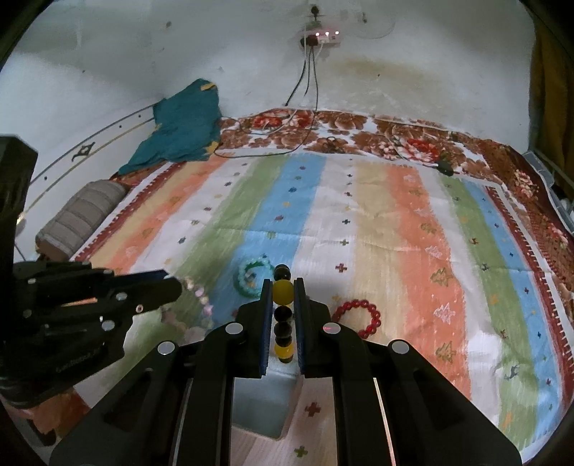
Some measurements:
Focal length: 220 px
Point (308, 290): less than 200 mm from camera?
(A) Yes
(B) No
(B) No
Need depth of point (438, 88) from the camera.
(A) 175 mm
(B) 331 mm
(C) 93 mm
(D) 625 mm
(D) 625 mm
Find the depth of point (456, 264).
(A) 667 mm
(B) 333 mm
(B) 333 mm
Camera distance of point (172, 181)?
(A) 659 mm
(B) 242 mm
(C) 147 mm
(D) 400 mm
(A) 659 mm
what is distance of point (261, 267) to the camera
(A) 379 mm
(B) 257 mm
(A) 379 mm
